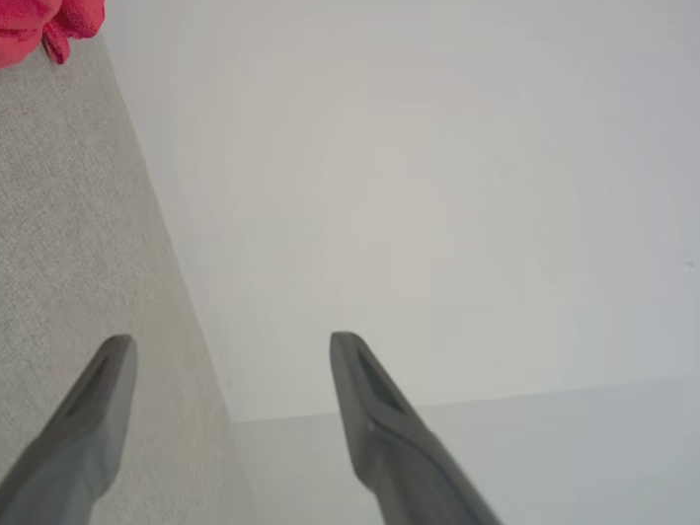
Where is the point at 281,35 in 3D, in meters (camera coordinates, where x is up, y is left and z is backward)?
(0.246, 0.075, -0.537)

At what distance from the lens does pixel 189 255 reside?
65.1cm

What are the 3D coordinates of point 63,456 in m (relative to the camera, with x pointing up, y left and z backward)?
(-0.030, 0.043, -0.064)

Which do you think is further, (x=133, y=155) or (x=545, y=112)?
(x=545, y=112)

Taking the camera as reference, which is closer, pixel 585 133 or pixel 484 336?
pixel 585 133

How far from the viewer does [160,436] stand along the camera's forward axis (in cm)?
29.9

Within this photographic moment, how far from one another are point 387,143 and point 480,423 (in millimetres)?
534

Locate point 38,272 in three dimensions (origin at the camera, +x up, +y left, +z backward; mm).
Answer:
(-3, 139, -193)

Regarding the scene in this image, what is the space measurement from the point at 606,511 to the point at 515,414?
0.319 meters

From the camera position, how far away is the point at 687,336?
31.97 inches

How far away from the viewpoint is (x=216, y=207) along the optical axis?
623mm

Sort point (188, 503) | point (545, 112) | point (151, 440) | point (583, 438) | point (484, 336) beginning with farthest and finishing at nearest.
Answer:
point (583, 438) → point (484, 336) → point (545, 112) → point (188, 503) → point (151, 440)

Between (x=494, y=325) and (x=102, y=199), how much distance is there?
0.628 meters

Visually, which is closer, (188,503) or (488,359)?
(188,503)

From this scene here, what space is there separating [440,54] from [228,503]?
1.729 feet

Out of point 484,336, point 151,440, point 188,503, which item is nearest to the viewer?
point 151,440

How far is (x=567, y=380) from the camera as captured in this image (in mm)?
841

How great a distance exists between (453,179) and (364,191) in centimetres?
10.9

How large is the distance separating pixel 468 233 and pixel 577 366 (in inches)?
12.25

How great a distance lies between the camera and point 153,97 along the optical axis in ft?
1.780

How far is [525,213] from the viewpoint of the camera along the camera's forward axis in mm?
683

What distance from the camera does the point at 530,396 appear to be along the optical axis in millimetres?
854

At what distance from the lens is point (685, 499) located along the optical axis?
968mm
